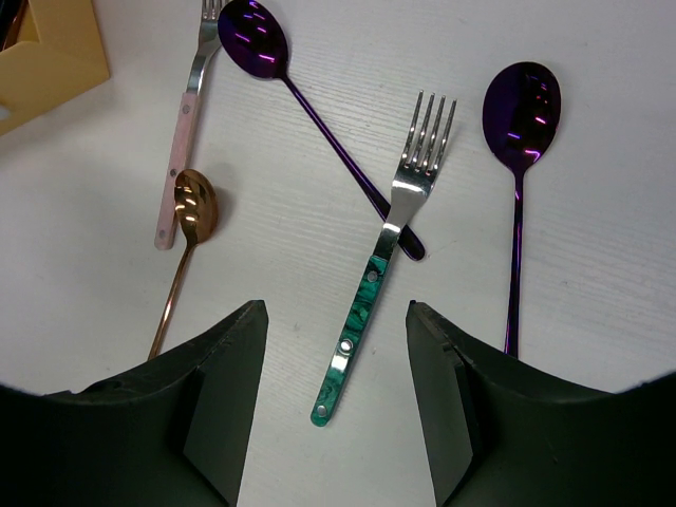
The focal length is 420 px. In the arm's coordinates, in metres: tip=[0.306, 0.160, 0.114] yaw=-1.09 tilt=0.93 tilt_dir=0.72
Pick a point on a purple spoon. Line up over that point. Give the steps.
Purple spoon: pixel (249, 32)
Going straight down, the gripper lands at: (394, 291)
Error right in the image ≈ -0.087 m
Error up in the image ≈ 0.166 m
Image right, in the arm's axes = (cos(yaw), sin(yaw)) = (cos(-1.09), sin(-1.09)) = (0.462, -0.887)
Image up, in the arm's axes = (-sin(yaw), cos(yaw)) = (0.887, 0.462)
Move = error right * image right + error up * image up = -0.087 * (0.462, -0.887) + 0.166 * (0.887, 0.462) = (0.107, 0.154) m
Goal = tip + move = (0.306, 0.160) + (0.107, 0.154) = (0.413, 0.314) m
Distance to move = sqrt(0.107^2 + 0.154^2) = 0.188 m
Lined up before moving (within 0.02 m)? 0.188 >= 0.02, so no
